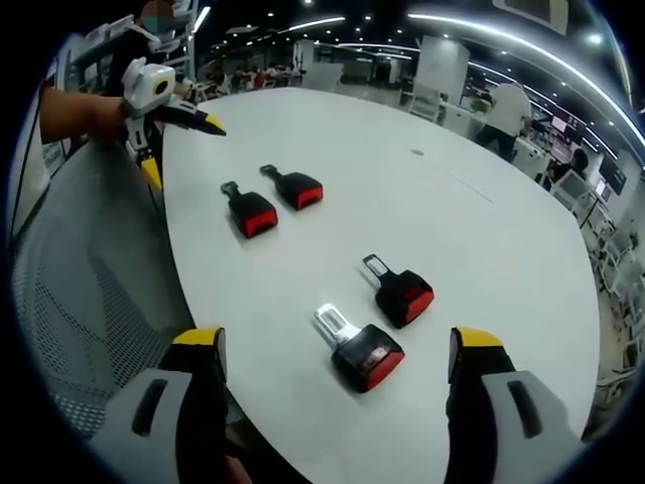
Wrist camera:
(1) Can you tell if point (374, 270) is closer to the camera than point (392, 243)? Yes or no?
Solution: Yes
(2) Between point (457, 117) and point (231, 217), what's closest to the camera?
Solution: Point (231, 217) is closer to the camera.
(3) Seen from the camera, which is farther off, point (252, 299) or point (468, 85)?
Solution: Point (468, 85) is further away.
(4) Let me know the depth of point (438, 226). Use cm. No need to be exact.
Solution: Depth: 34 cm.
